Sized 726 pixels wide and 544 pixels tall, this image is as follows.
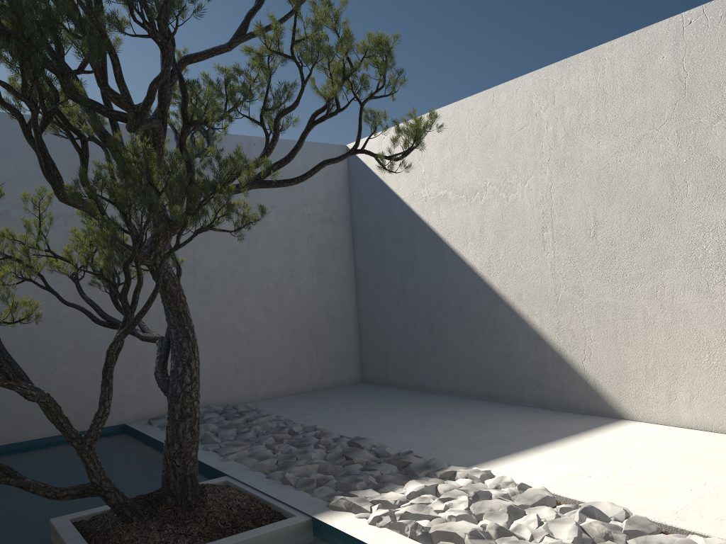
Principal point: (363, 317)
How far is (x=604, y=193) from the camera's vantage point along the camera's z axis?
4639 millimetres

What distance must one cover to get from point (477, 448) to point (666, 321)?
5.25 ft

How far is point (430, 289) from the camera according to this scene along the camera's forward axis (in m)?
6.25

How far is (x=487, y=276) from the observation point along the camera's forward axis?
18.5 feet

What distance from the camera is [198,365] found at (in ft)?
10.3

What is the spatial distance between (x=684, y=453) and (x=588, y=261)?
166cm

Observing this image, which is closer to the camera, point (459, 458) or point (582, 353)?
point (459, 458)

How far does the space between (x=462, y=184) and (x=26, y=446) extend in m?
4.45

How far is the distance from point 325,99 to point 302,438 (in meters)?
2.71

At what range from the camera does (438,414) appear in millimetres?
5255

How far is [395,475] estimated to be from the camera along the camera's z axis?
3.64 m

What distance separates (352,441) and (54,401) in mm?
2117

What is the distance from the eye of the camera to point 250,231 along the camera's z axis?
6.51 meters

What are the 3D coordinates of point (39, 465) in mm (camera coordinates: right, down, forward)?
(-2397, 1094, 4645)

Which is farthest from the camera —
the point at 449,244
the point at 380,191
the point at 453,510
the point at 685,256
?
the point at 380,191

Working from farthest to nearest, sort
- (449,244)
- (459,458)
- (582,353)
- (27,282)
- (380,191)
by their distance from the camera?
(380,191) → (449,244) → (27,282) → (582,353) → (459,458)

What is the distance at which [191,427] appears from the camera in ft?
9.87

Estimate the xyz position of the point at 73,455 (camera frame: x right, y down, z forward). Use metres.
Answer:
(-2.26, 1.07, 4.89)

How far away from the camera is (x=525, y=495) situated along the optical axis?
3.09m

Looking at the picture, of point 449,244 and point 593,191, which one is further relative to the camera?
point 449,244

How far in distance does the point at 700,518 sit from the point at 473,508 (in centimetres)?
98

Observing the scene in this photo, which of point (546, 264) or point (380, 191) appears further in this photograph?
point (380, 191)

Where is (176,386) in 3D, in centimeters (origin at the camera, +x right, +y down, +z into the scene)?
(-90, 33, 302)
